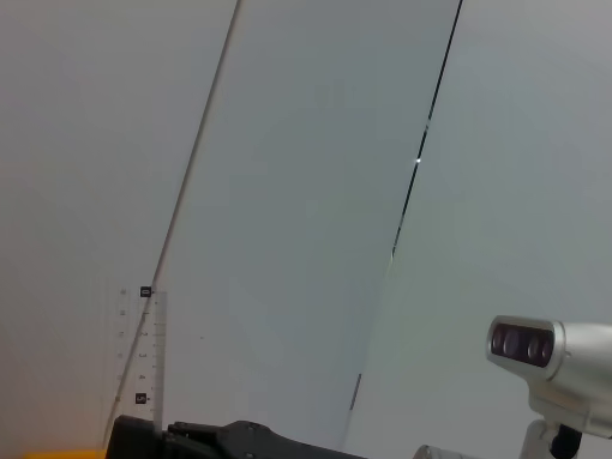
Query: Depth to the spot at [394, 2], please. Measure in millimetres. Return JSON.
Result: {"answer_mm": 777}
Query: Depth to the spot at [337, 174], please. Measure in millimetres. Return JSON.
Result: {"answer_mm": 750}
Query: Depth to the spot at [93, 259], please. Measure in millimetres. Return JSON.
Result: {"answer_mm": 493}
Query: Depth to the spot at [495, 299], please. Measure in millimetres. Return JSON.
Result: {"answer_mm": 842}
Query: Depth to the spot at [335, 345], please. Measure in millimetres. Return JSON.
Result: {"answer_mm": 819}
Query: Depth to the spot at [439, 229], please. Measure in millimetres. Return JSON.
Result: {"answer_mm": 879}
